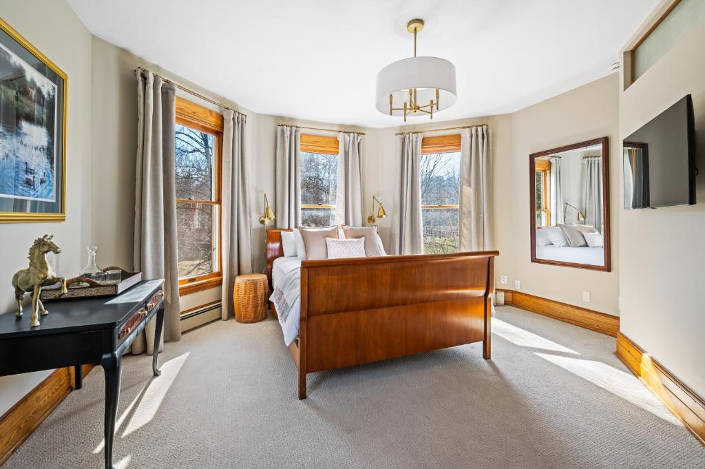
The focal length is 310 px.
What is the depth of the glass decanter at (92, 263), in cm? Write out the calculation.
Endpoints: (97, 247), (91, 278)
True span ~ 21.1 cm
Span in the image = sqrt((97 - 91)**2 + (278 - 247)**2) = 32 px
Depth = focal length * true span / span in the image = 310 * 21.1 / 32 = 204.4 cm
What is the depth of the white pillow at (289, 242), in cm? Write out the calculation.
Endpoints: (287, 230), (290, 257)
True span ~ 34.5 cm
Span in the image = sqrt((290 - 287)**2 + (257 - 230)**2) = 27 px
Depth = focal length * true span / span in the image = 310 * 34.5 / 27 = 396.1 cm
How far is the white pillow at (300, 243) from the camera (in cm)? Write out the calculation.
Endpoints: (296, 228), (302, 259)
True span ~ 40.0 cm
Span in the image = sqrt((302 - 296)**2 + (259 - 228)**2) = 32 px
Depth = focal length * true span / span in the image = 310 * 40.0 / 32 = 387.5 cm
